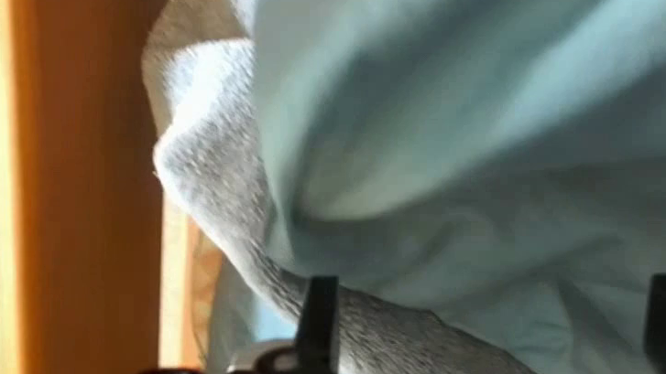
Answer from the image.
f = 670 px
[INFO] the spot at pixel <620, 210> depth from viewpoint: 28 cm.
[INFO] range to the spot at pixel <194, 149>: 28 cm.
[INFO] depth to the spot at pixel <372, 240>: 26 cm.
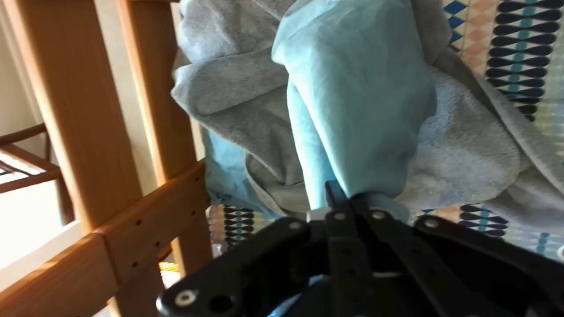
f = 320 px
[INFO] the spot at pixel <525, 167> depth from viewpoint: 60 cm.
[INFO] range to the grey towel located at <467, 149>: 61 cm.
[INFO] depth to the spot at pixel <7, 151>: 114 cm.
